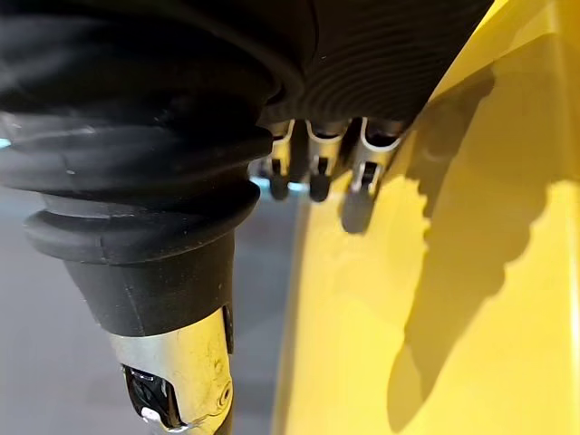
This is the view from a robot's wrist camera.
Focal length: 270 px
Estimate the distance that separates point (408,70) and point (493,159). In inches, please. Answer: 2.1 in
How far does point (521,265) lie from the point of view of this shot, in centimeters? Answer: 8.2 cm
